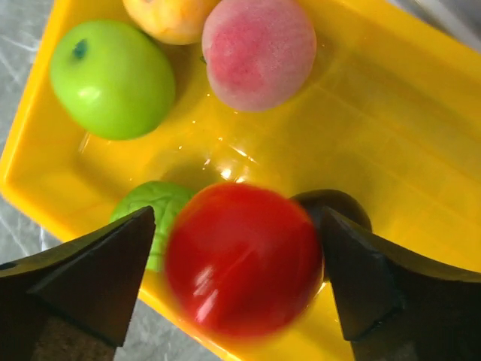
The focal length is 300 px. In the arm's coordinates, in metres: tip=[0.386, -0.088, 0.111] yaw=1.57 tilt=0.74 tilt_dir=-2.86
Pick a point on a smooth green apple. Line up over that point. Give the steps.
Smooth green apple: pixel (113, 79)
Spot straight below the gripper: (236, 215)
Offset right in the image ≈ -0.085 m
Offset up in the image ≈ 0.073 m
Image right, in the arm's axes = (cos(yaw), sin(yaw)) = (cos(1.57), sin(1.57)) = (0.001, 1.000)
Image up, in the arm's axes = (-sin(yaw), cos(yaw)) = (-1.000, 0.001)
Move = offset right × image right + offset up × image up = -0.085 × (0.001, 1.000) + 0.073 × (-1.000, 0.001) = (-0.073, -0.085) m
Goal = tip + move = (0.386, -0.088) + (-0.073, -0.085) = (0.313, -0.173) m
Distance to move = √((-0.073)² + (-0.085)²) = 0.112 m
Lined up to begin with (within 0.02 m)? 0.112 ≥ 0.02, so no
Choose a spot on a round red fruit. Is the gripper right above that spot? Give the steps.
Round red fruit: pixel (244, 271)
Spot straight below the gripper: (236, 215)
Offset right in the image ≈ 0.014 m
Offset up in the image ≈ -0.011 m
Image right, in the arm's axes = (cos(yaw), sin(yaw)) = (cos(1.57), sin(1.57)) = (0.001, 1.000)
Image up, in the arm's axes = (-sin(yaw), cos(yaw)) = (-1.000, 0.001)
Move = offset right × image right + offset up × image up = 0.014 × (0.001, 1.000) + (-0.011) × (-1.000, 0.001) = (0.011, 0.014) m
Goal = tip + move = (0.386, -0.088) + (0.011, 0.014) = (0.397, -0.074) m
Distance to move = √(0.011² + 0.014²) = 0.018 m
Lined up (within 0.02 m)? 0.018 < 0.02, so yes
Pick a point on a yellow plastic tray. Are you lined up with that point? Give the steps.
Yellow plastic tray: pixel (391, 113)
Spot straight below the gripper: (236, 215)
Offset right in the image ≈ 0.087 m
Offset up in the image ≈ 0.054 m
Image right, in the arm's axes = (cos(yaw), sin(yaw)) = (cos(1.57), sin(1.57)) = (0.001, 1.000)
Image up, in the arm's axes = (-sin(yaw), cos(yaw)) = (-1.000, 0.001)
Move = offset right × image right + offset up × image up = 0.087 × (0.001, 1.000) + 0.054 × (-1.000, 0.001) = (-0.054, 0.087) m
Goal = tip + move = (0.386, -0.088) + (-0.054, 0.087) = (0.332, -0.001) m
Distance to move = √((-0.054)² + 0.087²) = 0.102 m
Lined up (within 0.02 m)? 0.102 ≥ 0.02, so no
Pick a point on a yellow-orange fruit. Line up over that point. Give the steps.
Yellow-orange fruit: pixel (169, 15)
Spot straight below the gripper: (236, 215)
Offset right in the image ≈ -0.054 m
Offset up in the image ≈ 0.112 m
Image right, in the arm's axes = (cos(yaw), sin(yaw)) = (cos(1.57), sin(1.57)) = (0.001, 1.000)
Image up, in the arm's axes = (-sin(yaw), cos(yaw)) = (-1.000, 0.001)
Move = offset right × image right + offset up × image up = -0.054 × (0.001, 1.000) + 0.112 × (-1.000, 0.001) = (-0.112, -0.054) m
Goal = tip + move = (0.386, -0.088) + (-0.112, -0.054) = (0.274, -0.142) m
Distance to move = √((-0.112)² + (-0.054)²) = 0.124 m
Lined up to begin with (within 0.02 m)? 0.124 ≥ 0.02, so no
